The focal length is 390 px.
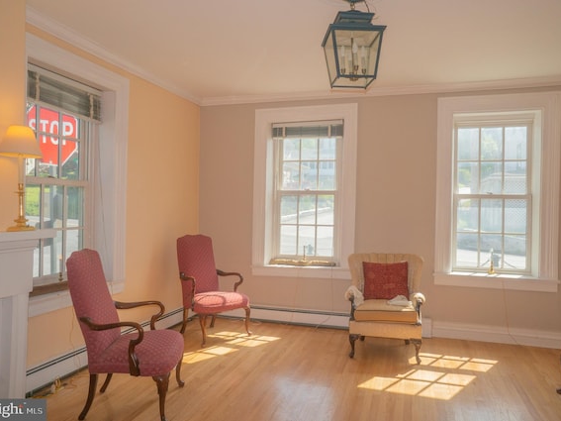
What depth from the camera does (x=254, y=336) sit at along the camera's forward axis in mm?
4604

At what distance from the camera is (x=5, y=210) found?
106 inches

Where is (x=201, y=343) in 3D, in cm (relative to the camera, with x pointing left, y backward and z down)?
(87, -438, 146)

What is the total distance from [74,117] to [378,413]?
3.69m

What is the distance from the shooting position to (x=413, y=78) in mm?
4370

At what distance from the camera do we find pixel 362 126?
4.89 m

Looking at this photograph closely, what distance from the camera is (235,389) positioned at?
10.7 ft

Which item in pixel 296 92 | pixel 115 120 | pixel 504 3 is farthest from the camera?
pixel 296 92

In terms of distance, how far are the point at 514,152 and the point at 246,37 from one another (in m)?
3.38

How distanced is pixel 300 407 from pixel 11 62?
10.3 feet

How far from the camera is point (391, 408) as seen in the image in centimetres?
293

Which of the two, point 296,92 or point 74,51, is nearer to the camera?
point 74,51

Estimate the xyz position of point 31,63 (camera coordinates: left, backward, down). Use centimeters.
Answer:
(198, -321, -117)

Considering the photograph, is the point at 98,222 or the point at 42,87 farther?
the point at 98,222

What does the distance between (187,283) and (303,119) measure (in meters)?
2.51

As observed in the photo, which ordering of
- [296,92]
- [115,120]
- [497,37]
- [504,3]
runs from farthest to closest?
[296,92] > [115,120] > [497,37] > [504,3]

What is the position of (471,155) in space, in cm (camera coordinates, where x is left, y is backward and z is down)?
(-233, -471, -68)

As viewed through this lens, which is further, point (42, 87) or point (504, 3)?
point (42, 87)

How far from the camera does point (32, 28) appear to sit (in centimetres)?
313

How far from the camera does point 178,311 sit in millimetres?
5091

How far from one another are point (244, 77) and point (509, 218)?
3.51 m

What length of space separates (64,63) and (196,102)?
211 centimetres

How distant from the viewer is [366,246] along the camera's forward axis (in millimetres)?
4870
